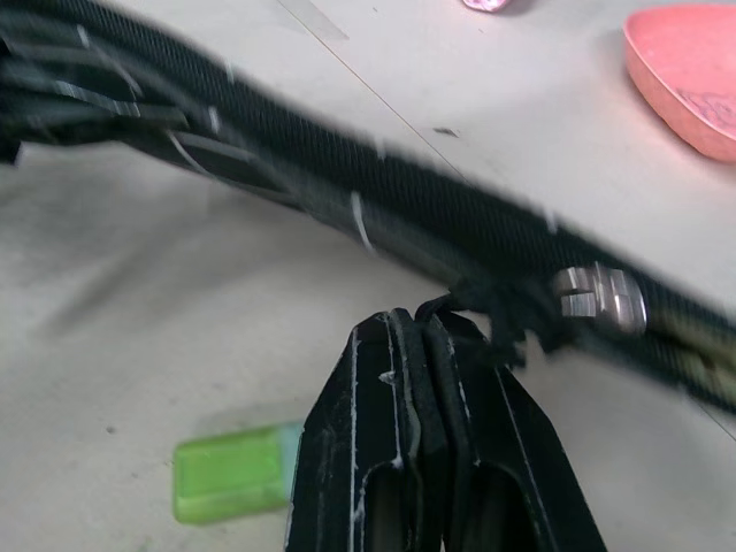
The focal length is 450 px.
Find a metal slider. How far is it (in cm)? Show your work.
Position in the image: (598, 294)
Opposite edges: (553, 282), (645, 306)
Size in the image = √((645 - 553)² + (306 - 282)²) = 95 px
Real size ≈ 1.4 cm
Depth = focal length × real size / size in the image = 450 × 1.4 / 95 = 6.6 cm
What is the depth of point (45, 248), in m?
0.203
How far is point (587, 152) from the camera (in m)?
0.269
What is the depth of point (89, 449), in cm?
15.8
